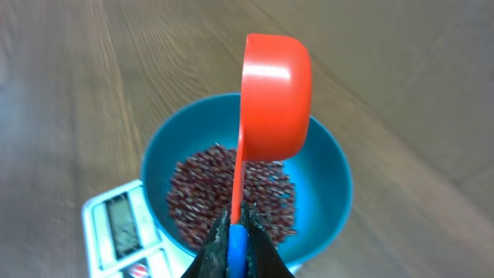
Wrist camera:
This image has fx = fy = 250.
Give the horizontal offset in the image from the fingertips to the blue bowl at pixel <203, 123>. I need it in cm.
4.4 left
Approach-axis distance from fingertips to the red-orange scoop at pixel <276, 76>, please. I need it in cm. Digits only.
2.9
whats the distance gripper tips -> the white scale at pixel <131, 250>
I need it in cm. Digits only.
18.1
To center the gripper on the red-orange scoop at pixel <276, 76>, go left or right?
right
How much distance separates the camera from the blue bowl at pixel <203, 123> in cm? Digits only.
25.9
